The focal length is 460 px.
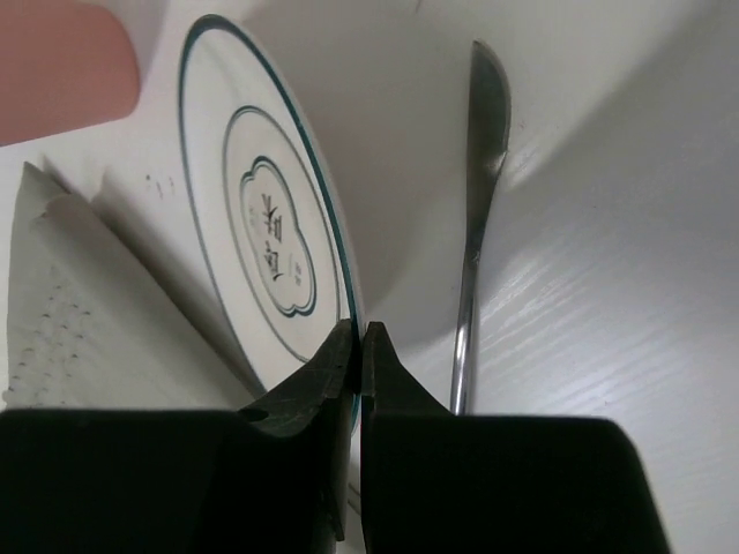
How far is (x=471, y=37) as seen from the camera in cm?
15.6

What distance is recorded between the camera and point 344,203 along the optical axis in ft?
0.683

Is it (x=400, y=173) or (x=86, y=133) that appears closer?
(x=400, y=173)

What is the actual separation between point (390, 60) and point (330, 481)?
0.156 metres

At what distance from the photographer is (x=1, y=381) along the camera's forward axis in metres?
0.559

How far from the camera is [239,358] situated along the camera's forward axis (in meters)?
0.289

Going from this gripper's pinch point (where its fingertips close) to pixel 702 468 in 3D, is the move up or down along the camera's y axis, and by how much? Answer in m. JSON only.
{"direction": "down", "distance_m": 0.056}

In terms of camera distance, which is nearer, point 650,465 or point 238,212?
point 650,465

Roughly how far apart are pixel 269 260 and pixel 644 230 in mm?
164

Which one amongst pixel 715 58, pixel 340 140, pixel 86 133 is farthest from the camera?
pixel 86 133

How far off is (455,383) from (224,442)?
0.193 meters

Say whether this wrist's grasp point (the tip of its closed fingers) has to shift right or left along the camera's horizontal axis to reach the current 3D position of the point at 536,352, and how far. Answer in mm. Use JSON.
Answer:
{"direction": "right", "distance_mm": 71}

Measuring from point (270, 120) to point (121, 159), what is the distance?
0.500 feet

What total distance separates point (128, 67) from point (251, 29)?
89mm

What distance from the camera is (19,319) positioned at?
44.9 cm

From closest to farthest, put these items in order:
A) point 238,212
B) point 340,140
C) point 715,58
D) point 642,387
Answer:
point 715,58 → point 642,387 → point 340,140 → point 238,212

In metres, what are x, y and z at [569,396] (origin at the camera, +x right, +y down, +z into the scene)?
(0.079, 0.051, 0.188)

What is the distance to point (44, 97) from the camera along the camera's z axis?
21.7 centimetres

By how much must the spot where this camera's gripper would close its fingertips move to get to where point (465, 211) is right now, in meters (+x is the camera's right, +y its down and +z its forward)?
(0.040, -0.044, 0.032)

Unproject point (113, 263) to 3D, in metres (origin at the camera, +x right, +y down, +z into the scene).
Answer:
(-0.168, -0.006, 0.284)

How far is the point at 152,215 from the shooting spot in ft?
0.936

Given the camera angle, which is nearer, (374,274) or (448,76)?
(448,76)

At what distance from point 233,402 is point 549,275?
0.199 m

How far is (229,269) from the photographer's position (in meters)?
0.252

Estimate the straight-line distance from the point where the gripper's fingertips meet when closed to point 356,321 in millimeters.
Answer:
11

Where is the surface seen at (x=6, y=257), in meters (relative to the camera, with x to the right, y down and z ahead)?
(-0.354, -0.015, 0.424)

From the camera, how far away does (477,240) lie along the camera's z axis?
183 millimetres
